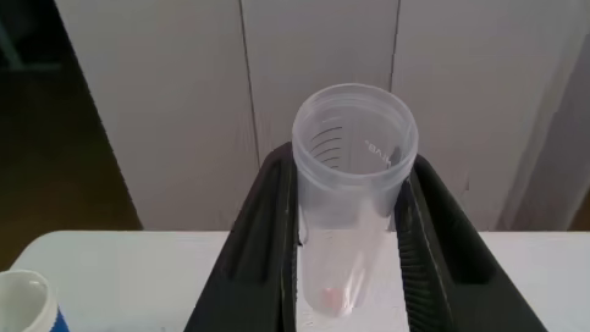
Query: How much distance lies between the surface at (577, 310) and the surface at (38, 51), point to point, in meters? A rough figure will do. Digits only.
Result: 3.77
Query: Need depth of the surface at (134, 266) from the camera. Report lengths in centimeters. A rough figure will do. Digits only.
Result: 43
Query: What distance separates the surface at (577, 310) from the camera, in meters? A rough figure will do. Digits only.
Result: 0.36
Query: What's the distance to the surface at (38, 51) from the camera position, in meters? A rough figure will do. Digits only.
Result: 3.17
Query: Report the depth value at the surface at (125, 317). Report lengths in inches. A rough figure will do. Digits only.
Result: 15
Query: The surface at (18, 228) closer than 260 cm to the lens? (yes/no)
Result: Yes
